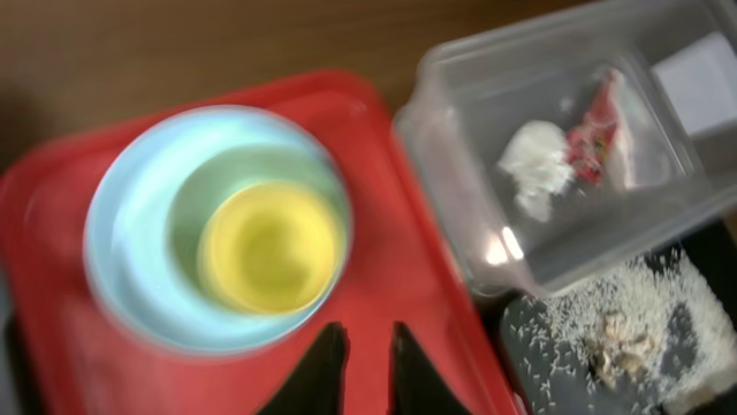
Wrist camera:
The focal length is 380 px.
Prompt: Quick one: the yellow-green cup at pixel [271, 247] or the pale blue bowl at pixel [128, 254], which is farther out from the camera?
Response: the pale blue bowl

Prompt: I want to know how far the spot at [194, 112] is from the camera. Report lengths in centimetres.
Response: 29.3 centimetres

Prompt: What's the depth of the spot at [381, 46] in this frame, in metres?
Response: 0.366 metres

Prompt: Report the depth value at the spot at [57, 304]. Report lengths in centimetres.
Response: 25.9 centimetres

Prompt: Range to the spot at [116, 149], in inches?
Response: 11.3 inches

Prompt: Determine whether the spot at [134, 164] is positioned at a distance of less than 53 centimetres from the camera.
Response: yes

